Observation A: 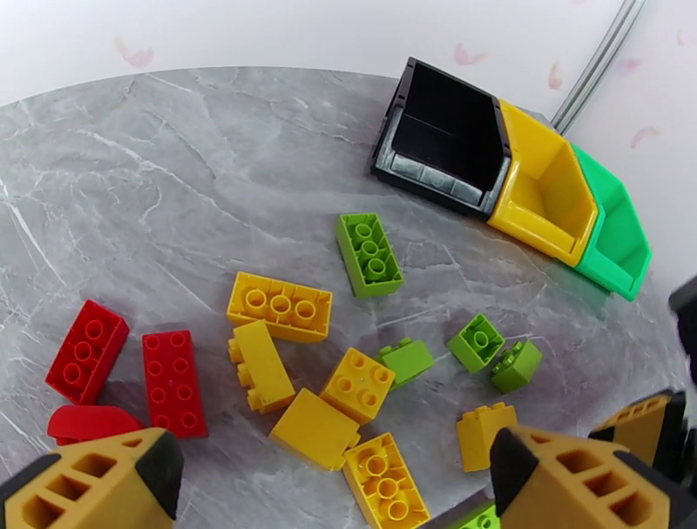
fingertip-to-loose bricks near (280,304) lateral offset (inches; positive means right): -1.6
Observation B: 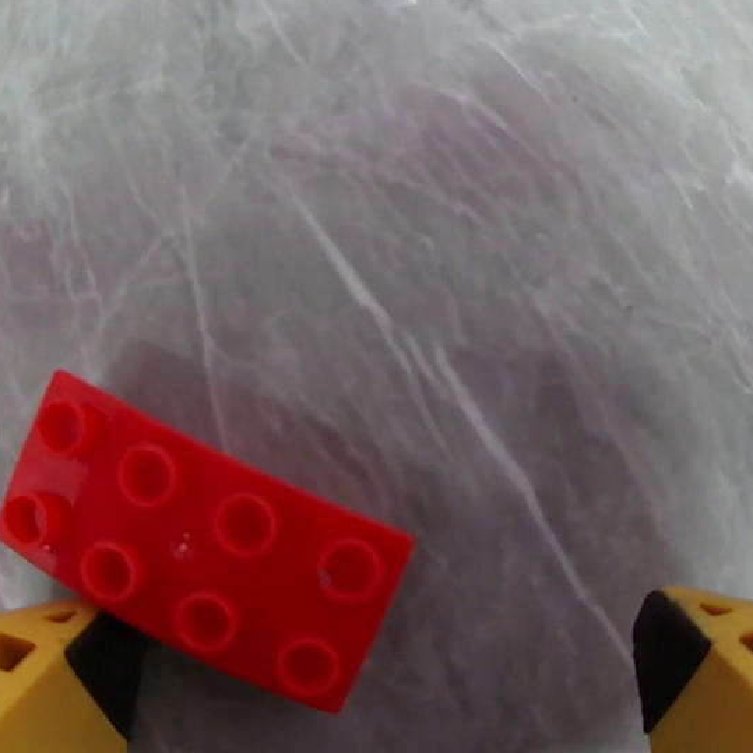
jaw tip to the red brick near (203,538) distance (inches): 1.5
